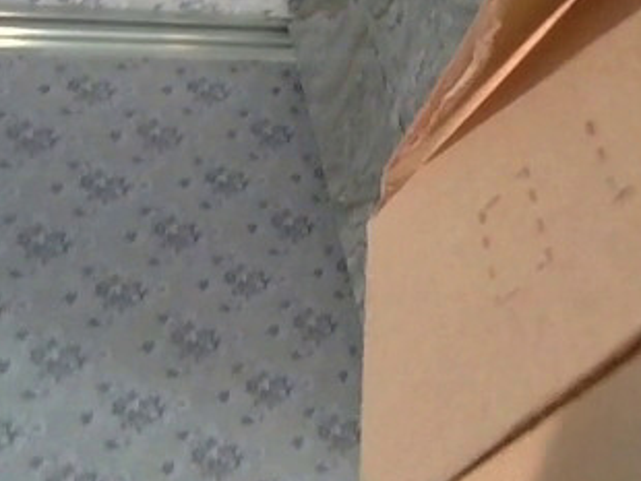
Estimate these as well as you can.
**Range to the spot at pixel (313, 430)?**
Maybe 81.3 cm.

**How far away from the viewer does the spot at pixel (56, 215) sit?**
81.1 cm, roughly.

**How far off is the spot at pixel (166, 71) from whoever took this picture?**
The spot at pixel (166, 71) sits about 91.9 cm away.

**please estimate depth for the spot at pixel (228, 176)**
About 89.4 cm from the camera.

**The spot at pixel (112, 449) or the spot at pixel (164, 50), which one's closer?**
The spot at pixel (112, 449), it seems.

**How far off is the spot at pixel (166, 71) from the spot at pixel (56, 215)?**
Best guess: 21.7 cm.

